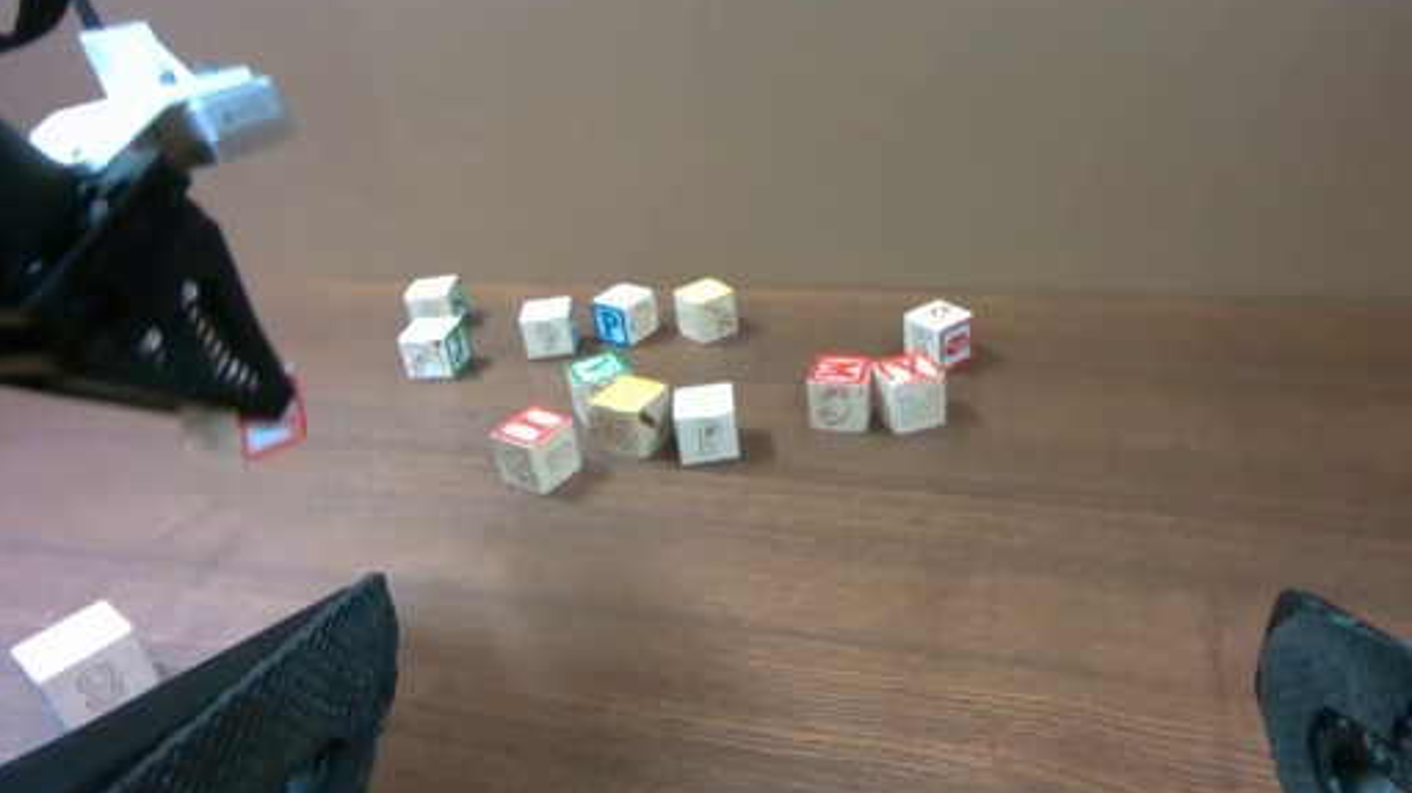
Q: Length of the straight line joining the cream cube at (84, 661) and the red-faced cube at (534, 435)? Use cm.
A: My estimate is 18.5 cm.
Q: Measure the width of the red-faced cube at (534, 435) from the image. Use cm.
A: Close to 3.9 cm.
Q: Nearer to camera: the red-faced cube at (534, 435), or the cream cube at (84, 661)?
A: The cream cube is in front.
